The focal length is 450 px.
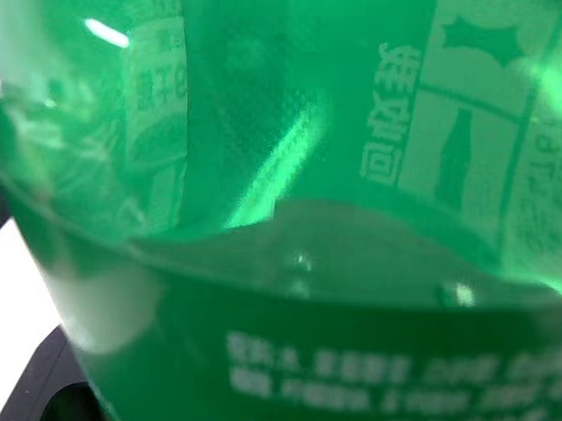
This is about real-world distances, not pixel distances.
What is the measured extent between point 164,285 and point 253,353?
14 mm

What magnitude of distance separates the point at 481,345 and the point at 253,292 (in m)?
0.029

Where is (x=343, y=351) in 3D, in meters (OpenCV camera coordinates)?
(0.008, 0.017, 0.055)

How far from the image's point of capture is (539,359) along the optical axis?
2.69 inches

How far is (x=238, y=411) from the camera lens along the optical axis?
59 mm

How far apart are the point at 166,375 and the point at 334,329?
0.072 ft

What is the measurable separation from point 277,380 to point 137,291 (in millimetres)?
39

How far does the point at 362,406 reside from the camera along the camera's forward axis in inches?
2.22

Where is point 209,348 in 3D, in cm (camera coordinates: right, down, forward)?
(-0.9, 1.8, 5.8)

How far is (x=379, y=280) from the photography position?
0.087 metres

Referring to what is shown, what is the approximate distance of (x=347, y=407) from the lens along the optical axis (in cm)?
5.6

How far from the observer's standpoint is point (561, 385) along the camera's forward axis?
0.068m

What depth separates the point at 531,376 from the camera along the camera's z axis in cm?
6.9

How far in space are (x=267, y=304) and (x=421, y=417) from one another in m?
0.024

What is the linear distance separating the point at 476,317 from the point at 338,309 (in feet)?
0.055

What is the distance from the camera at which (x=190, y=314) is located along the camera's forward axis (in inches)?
2.27

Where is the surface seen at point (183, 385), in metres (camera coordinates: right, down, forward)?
(-0.013, 0.023, 0.058)

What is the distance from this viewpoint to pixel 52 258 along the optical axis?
0.237ft
